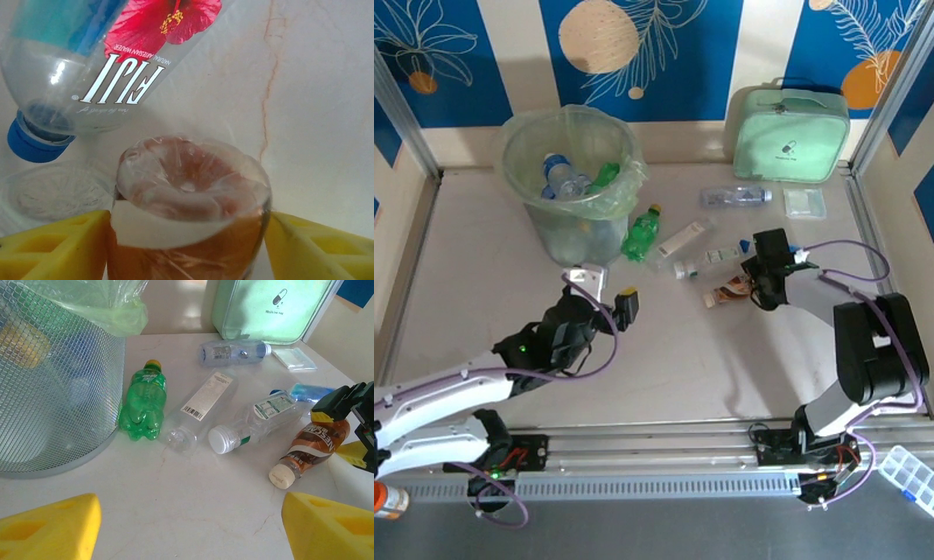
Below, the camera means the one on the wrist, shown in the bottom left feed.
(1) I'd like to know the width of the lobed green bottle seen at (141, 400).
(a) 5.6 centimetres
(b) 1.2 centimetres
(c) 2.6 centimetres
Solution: (a)
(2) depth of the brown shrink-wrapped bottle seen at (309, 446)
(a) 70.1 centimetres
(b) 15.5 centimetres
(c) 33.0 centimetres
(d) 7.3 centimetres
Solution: (c)
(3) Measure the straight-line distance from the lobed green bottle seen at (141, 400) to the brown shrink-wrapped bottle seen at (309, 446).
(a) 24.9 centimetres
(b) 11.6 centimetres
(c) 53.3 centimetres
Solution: (a)
